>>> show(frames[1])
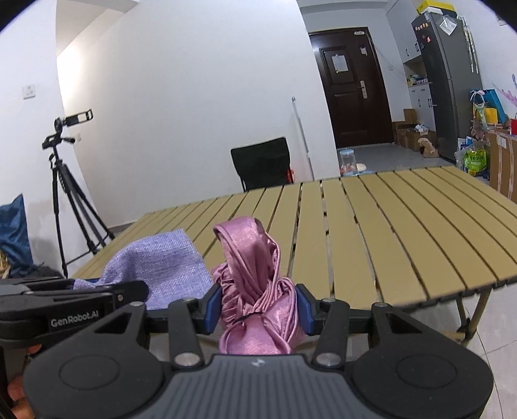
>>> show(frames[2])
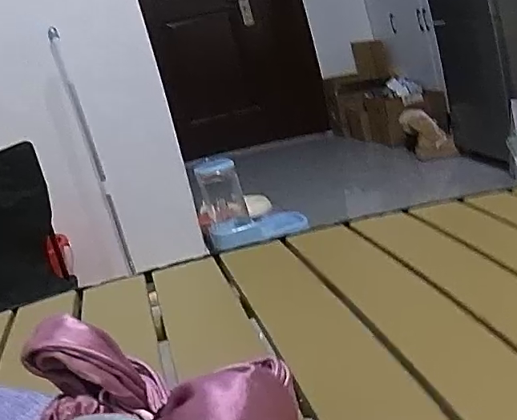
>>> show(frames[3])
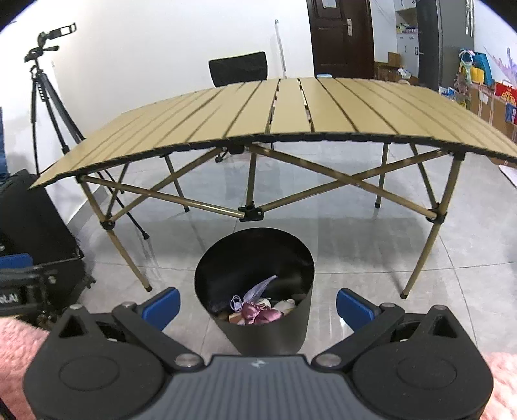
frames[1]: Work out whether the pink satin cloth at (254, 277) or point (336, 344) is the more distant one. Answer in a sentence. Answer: That would be the pink satin cloth at (254, 277).
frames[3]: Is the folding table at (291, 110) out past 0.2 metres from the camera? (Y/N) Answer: Y.
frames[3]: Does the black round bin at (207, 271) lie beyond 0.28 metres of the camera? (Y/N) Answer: Y.
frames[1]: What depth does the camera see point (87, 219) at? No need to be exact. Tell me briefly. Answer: Somewhere near 0.8 metres.
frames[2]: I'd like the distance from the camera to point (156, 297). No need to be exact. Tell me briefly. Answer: Estimated at 0.5 metres.
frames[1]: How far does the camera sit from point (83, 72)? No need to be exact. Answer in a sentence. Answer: I'd estimate 1.8 metres.
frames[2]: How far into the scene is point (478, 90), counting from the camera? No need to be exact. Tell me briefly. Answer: 2.7 metres from the camera.
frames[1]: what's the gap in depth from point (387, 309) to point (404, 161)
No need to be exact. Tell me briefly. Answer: Close to 2.4 metres.
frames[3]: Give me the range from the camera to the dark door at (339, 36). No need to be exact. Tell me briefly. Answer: Estimated at 2.8 metres.
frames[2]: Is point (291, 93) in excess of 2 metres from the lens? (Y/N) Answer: Y.
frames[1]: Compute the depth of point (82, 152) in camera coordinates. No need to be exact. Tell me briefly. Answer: About 2.3 metres.
